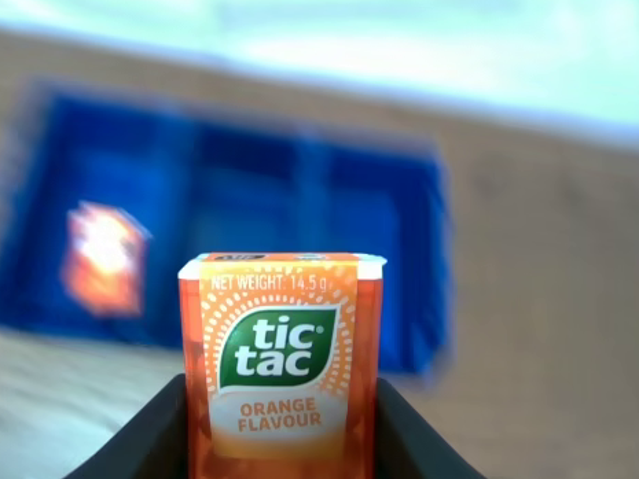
<question>What's the straight distance from the surface at (138, 391) over to the upright orange candy box near (282, 357)? Use a full sentence.</question>
<answer>The direct distance between the surface at (138, 391) and the upright orange candy box near (282, 357) works out to 11.1 in.</answer>
<question>How far from the surface at (301, 102) is the surface at (488, 100)? Use a full sentence.</question>
<answer>Measured in 3D, the distance from the surface at (488, 100) to the surface at (301, 102) is 7.7 in.</answer>
<question>is the upright orange candy box near (282, 357) further away than 1.7 in from cam
Answer yes or no.</question>
<answer>Yes</answer>
